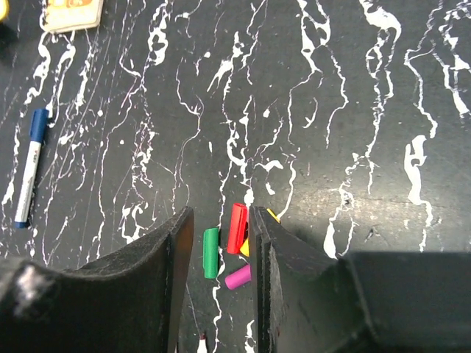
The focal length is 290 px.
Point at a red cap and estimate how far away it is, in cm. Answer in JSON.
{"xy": [239, 209], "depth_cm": 24.2}
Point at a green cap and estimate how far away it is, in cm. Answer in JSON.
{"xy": [211, 234], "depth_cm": 24.5}
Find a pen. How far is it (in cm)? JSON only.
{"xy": [41, 114], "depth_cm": 33.6}
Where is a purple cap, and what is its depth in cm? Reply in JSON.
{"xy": [236, 279], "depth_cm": 23.1}
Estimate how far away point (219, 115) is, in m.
0.27
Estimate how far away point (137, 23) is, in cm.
32.2
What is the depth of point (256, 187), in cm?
25.0
